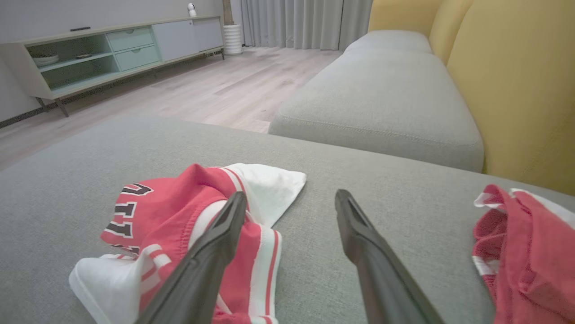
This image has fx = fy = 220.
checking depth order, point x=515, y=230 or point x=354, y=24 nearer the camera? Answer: Between point x=515, y=230 and point x=354, y=24, the lens is nearest to point x=515, y=230.
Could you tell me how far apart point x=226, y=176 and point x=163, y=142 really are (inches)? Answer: Point x=163, y=142 lies at a distance from point x=226, y=176 of about 11.3 in.
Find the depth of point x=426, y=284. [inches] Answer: The camera's distance to point x=426, y=284 comes out to 7.9 in.
